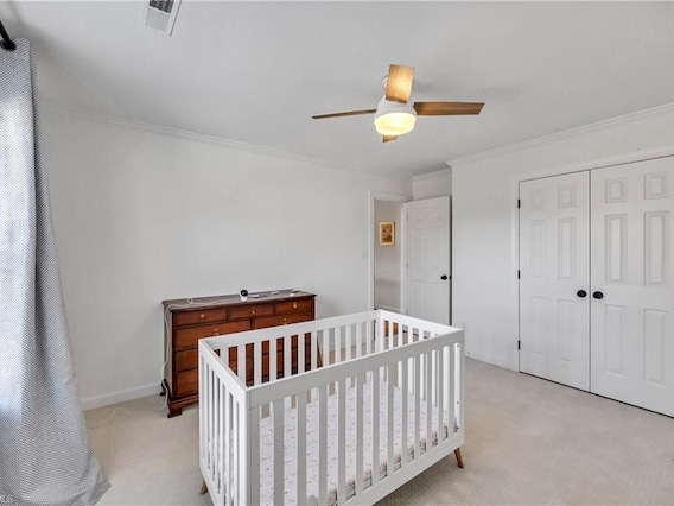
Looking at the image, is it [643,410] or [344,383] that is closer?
[344,383]

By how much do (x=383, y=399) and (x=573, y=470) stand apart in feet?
3.71

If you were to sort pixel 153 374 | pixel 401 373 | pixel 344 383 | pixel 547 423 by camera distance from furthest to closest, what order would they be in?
pixel 153 374 → pixel 547 423 → pixel 401 373 → pixel 344 383

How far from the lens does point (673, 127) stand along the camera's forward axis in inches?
90.9

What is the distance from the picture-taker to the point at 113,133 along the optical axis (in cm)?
259

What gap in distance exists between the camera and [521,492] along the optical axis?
1.64 meters

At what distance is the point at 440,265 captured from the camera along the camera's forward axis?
4.03 metres

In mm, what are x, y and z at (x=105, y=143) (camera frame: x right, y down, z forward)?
(-1835, -868, 2564)

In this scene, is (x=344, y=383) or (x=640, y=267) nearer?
(x=344, y=383)

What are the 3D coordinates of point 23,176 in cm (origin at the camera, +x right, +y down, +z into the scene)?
(-151, -37, 157)

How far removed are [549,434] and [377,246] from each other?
4033 mm

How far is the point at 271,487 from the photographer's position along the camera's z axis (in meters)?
1.30

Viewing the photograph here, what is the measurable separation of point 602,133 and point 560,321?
1.66 metres

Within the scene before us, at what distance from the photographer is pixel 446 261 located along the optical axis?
3.96m

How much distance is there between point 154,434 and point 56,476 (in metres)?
0.61

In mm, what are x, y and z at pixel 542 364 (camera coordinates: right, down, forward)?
(1986, 1070, 3036)

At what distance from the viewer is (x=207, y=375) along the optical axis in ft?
5.17

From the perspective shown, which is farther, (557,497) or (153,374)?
(153,374)

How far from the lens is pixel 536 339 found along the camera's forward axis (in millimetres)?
3073

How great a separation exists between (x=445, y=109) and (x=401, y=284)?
3.06 meters

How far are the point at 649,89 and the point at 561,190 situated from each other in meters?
0.96

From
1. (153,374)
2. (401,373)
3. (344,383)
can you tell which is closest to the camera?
(344,383)

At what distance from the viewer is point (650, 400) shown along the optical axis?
7.97 ft
